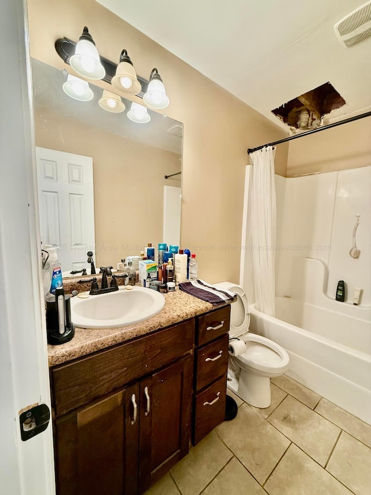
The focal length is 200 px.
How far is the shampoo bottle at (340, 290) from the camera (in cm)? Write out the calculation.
Endpoints: (340, 280), (340, 302)
Physical span: about 22.3 cm
Span in pixels = 302 - 280 = 22 px
Depth = focal length * physical span / span in pixels = 200 * 22.3 / 22 = 202.7 cm
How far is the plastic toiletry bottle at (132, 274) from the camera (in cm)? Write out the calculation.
Endpoints: (130, 261), (133, 285)
Physical span: about 15.2 cm
Span in pixels = sqrt((133 - 130)^2 + (285 - 261)^2) = 24 px
Depth = focal length * physical span / span in pixels = 200 * 15.2 / 24 = 126.7 cm
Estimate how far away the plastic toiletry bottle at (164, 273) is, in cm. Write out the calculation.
Endpoints: (164, 262), (164, 283)
Physical span: about 13.4 cm
Span in pixels = 283 - 262 = 21 px
Depth = focal length * physical span / span in pixels = 200 * 13.4 / 21 = 127.6 cm
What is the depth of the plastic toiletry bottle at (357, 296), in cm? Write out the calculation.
Endpoints: (358, 288), (356, 305)
Physical span: about 16.7 cm
Span in pixels = sqrt((358 - 356)^2 + (305 - 288)^2) = 17 px
Depth = focal length * physical span / span in pixels = 200 * 16.7 / 17 = 196.5 cm
